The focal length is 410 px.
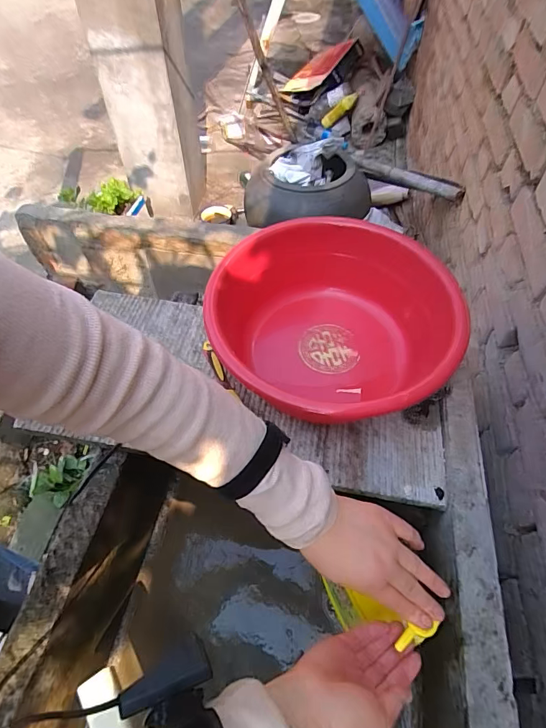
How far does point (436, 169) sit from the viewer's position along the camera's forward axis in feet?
4.437

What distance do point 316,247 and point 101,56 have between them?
4.737ft

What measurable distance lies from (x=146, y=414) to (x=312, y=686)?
26.8cm

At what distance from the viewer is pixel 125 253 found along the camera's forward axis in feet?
3.985

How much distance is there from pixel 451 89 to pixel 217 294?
128.7cm

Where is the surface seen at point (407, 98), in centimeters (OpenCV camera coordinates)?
(72.0, -142.7, 219.2)

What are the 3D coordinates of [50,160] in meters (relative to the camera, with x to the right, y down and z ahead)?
(-1.318, -1.205, 2.382)

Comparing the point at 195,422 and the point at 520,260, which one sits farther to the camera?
the point at 520,260

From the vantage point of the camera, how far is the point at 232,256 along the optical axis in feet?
1.987

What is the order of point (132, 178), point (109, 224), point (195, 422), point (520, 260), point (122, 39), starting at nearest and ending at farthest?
point (195, 422) → point (520, 260) → point (109, 224) → point (122, 39) → point (132, 178)

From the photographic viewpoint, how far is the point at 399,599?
39.8 centimetres

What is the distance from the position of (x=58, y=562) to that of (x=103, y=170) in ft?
7.646

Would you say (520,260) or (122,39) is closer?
(520,260)

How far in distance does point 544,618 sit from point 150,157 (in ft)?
6.265

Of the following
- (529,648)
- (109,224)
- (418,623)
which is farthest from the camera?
(109,224)

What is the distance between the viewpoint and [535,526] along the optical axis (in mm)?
559

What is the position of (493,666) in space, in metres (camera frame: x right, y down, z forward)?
(0.221, 0.303, 0.411)

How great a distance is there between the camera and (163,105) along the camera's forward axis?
158.3 cm

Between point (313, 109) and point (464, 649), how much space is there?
8.805 feet

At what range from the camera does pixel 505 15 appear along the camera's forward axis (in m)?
0.955

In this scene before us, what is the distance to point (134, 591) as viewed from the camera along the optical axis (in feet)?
2.128

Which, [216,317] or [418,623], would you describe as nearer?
[418,623]

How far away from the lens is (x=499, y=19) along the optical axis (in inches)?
39.21
